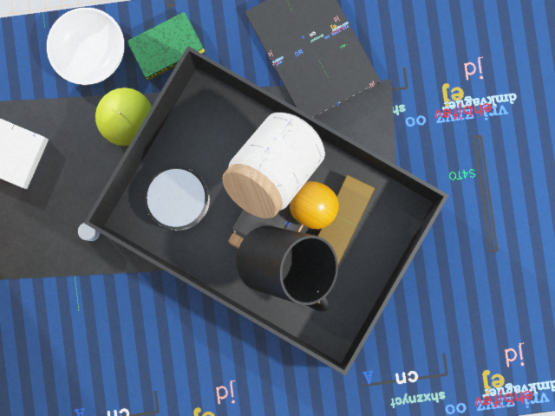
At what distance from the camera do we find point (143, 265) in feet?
5.099

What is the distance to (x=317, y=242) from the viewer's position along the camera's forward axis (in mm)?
1401

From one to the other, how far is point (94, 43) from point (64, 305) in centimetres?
36.1

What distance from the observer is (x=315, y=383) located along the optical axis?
60.70 inches

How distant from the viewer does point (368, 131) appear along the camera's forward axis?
1559 millimetres

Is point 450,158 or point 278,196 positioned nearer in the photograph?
point 278,196

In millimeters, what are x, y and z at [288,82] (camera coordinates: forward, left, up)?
(1544, -15, 169)

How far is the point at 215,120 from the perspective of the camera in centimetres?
156.1

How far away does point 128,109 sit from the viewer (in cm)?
149.6

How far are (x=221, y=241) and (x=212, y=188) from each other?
2.88 inches

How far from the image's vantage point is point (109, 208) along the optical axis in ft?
4.999

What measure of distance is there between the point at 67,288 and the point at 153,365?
0.518 ft

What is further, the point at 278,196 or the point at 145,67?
the point at 145,67

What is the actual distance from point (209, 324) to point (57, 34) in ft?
1.464

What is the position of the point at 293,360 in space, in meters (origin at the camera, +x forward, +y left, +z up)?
(1.544, -0.022, -0.206)

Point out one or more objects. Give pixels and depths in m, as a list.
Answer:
- mug (299, 267): 1.459 m
- bowl (85, 46): 1.569 m

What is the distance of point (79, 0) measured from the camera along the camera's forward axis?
2398mm
